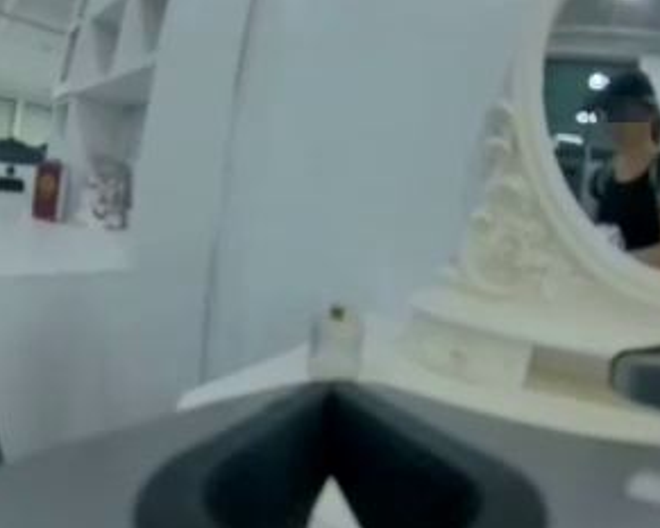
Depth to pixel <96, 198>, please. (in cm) 107.1 cm
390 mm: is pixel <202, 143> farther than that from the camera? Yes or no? yes
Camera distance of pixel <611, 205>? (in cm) 44.1 cm
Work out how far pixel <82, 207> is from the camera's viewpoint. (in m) 1.039 m
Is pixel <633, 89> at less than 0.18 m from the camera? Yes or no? no
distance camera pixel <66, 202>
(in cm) 110.5 cm
